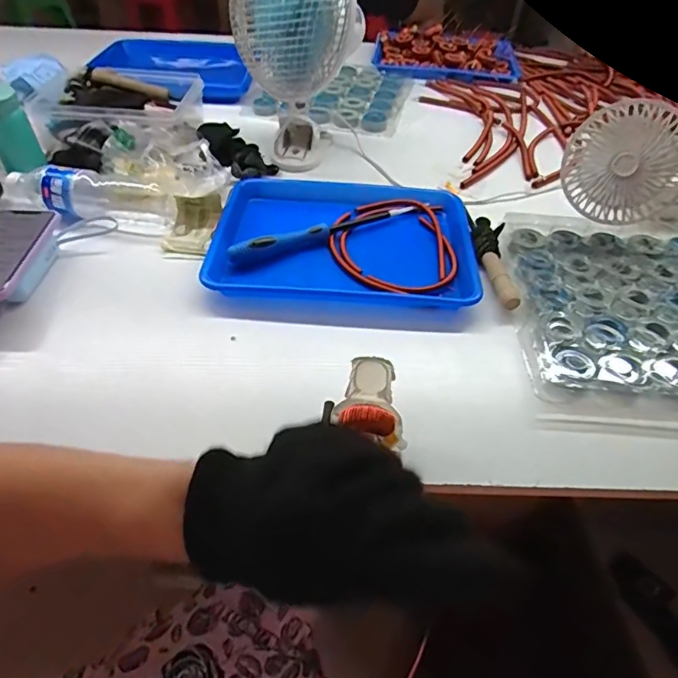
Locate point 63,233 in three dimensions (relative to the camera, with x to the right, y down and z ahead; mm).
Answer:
(-357, -137, 628)

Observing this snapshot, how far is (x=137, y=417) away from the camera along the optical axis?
510 mm

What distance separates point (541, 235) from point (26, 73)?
96.1cm

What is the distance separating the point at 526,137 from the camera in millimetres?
922

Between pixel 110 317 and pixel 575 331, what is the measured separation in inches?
20.56

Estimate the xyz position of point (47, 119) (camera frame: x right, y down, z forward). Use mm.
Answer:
(-471, -354, 782)

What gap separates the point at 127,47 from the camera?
1135 mm

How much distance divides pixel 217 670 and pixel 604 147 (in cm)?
76.4

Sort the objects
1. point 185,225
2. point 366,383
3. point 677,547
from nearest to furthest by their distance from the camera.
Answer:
1. point 366,383
2. point 185,225
3. point 677,547

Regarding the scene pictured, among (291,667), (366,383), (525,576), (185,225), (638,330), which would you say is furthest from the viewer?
(525,576)

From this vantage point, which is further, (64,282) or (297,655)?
(64,282)

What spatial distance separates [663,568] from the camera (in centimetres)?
106.7

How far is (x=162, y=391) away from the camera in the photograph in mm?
522

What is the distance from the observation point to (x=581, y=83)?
1098 millimetres

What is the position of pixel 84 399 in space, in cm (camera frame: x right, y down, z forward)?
(-26.8, 6.3, 51.1)

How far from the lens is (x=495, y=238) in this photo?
633mm

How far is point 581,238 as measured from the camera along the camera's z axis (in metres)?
0.65

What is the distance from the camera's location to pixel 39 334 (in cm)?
54.9

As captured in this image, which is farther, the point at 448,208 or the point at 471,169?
the point at 471,169

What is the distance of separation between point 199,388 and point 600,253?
53.5 cm

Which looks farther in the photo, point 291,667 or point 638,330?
point 638,330

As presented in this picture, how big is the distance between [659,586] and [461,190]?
91.3cm

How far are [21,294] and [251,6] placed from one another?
1.637 feet
